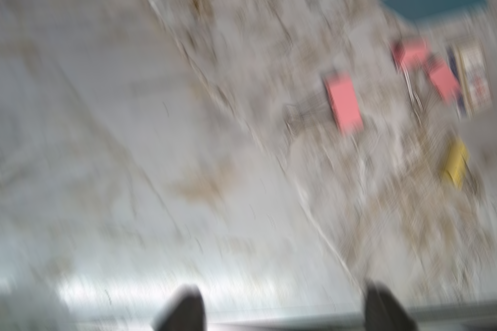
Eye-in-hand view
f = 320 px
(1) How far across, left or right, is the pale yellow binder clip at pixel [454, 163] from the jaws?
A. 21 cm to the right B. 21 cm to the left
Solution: A
